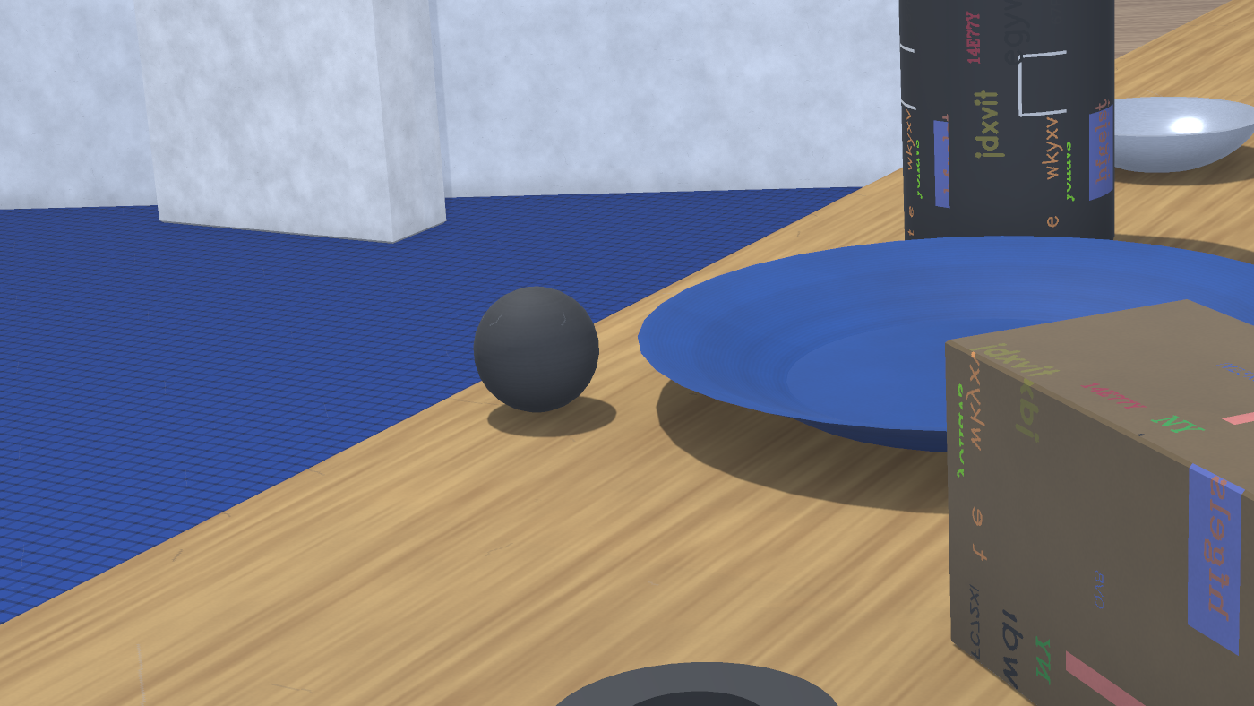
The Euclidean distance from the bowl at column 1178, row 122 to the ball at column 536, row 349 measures 18 in.
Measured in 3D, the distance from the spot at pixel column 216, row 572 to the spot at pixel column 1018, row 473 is 9 in.
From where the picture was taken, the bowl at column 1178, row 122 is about 42 in away.
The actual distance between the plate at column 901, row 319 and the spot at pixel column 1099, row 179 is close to 5 in.
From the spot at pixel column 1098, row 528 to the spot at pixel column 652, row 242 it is 124 in.
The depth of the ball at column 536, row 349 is 29 in.
